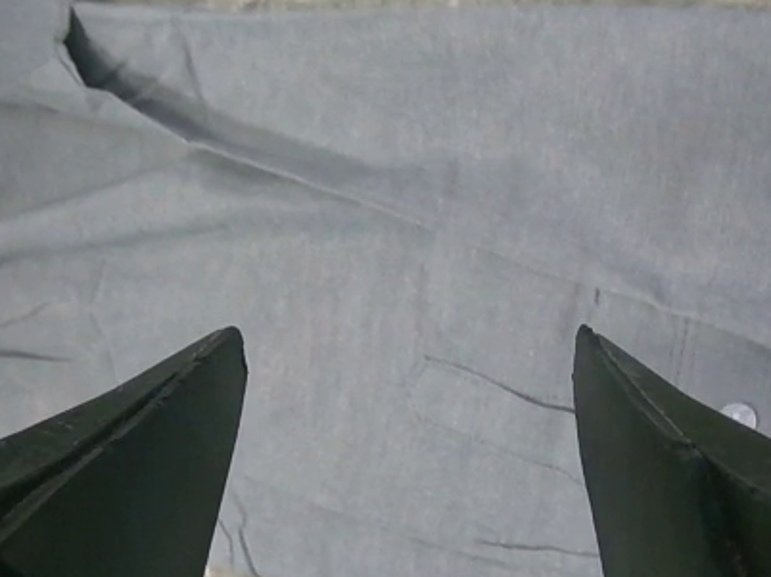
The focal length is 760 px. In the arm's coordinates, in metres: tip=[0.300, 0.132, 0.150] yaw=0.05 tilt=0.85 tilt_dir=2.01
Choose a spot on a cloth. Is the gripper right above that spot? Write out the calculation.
Cloth: at (56, 190)
Spot straight below the gripper: (572, 268)
Gap right in the picture ≈ -0.253 m
Gap up in the picture ≈ 0.027 m
Picture right, in the arm's axes = (cos(yaw), sin(yaw)) = (cos(0.05), sin(0.05)) = (0.999, 0.050)
Picture up, in the arm's axes = (-sin(yaw), cos(yaw)) = (-0.050, 0.999)
Move = gap right × picture right + gap up × picture up = -0.253 × (0.999, 0.050) + 0.027 × (-0.050, 0.999) = (-0.254, 0.014) m
Target = tip + move = (0.300, 0.132) + (-0.254, 0.014) = (0.046, 0.146) m
Length of the move = √((-0.254)² + 0.014²) = 0.254 m
Lined up (within 0.02 m)? 0.254 ≥ 0.02, so no
